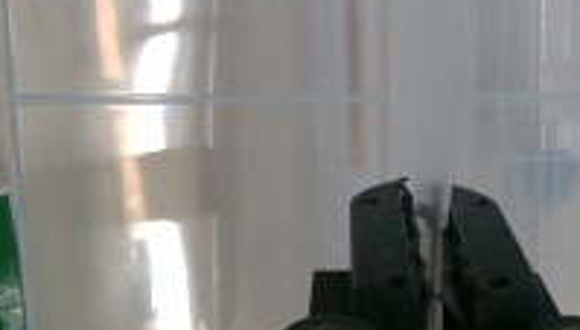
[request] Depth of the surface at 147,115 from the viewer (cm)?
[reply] Around 27.6 cm.
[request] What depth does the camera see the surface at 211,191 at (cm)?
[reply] Around 28.7 cm.
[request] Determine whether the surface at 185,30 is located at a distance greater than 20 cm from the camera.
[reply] Yes.
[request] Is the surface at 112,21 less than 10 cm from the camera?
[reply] No.
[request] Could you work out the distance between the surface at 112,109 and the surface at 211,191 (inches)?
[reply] Around 2.1 in.
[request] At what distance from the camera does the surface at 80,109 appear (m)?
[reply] Around 0.266 m.
